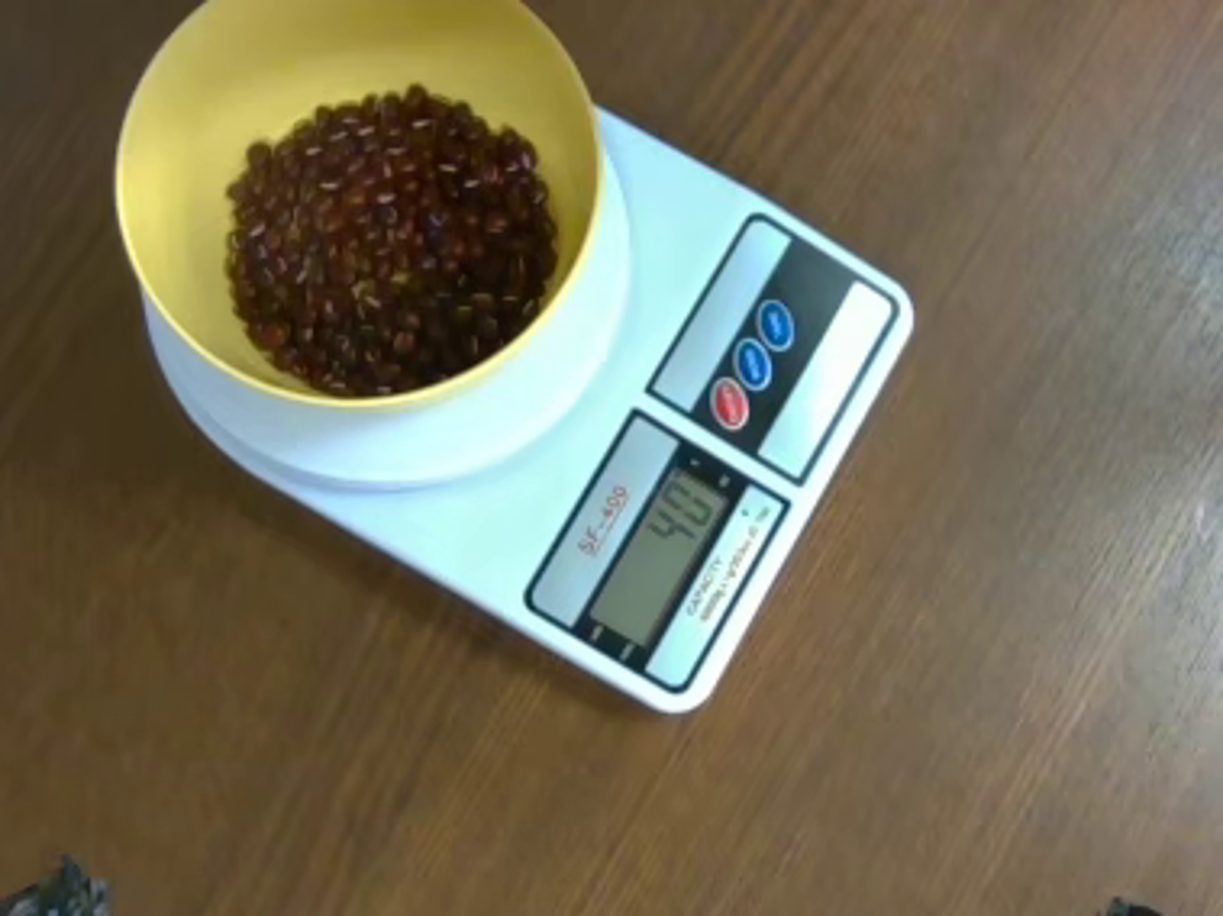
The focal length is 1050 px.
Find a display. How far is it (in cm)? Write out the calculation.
Position in the image: (682, 517)
Edge pixels: (617, 634), (701, 482)
Span in pixels = sqrt((701 - 617)^2 + (634 - 482)^2) = 174 px
True span ≈ 5.2 cm
Depth = focal length * true span / span in pixels = 1050 * 5.2 / 174 = 31.4 cm
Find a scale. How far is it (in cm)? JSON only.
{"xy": [595, 495], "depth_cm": 31.1}
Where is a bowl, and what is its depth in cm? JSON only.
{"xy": [266, 59], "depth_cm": 28.1}
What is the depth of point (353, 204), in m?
0.293
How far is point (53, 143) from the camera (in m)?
0.347
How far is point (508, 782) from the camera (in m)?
0.321
